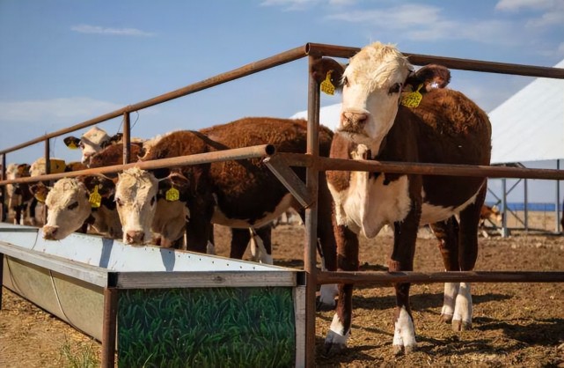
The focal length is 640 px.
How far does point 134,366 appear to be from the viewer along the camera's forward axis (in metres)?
3.13

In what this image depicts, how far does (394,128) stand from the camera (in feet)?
15.4

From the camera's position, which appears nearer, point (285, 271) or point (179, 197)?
point (285, 271)

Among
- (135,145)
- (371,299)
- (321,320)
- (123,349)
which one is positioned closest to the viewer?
(123,349)

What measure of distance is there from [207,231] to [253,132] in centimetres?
141

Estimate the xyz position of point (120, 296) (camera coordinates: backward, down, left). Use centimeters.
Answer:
(-314, 55, 80)

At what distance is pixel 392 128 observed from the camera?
470cm

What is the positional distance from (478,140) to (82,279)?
4221mm

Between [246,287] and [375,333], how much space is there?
222 cm

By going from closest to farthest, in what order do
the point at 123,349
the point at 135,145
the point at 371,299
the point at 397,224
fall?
the point at 123,349, the point at 397,224, the point at 371,299, the point at 135,145

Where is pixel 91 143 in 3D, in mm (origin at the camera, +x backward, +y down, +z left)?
(-13406, -863, 4009)

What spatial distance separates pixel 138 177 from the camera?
6684 millimetres

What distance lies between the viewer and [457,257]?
21.5ft

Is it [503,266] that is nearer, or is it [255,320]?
[255,320]

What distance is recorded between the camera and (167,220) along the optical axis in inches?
305

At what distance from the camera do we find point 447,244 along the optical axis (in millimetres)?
6594

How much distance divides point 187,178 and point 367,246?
331 inches

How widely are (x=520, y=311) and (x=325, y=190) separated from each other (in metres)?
2.49

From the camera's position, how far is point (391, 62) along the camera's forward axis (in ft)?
14.4

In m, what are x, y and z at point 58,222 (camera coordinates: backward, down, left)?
(-7.76, 0.47, 2.73)

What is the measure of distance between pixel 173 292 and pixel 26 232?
607 centimetres

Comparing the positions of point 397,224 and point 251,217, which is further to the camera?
point 251,217

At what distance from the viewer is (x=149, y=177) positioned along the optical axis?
6.75m
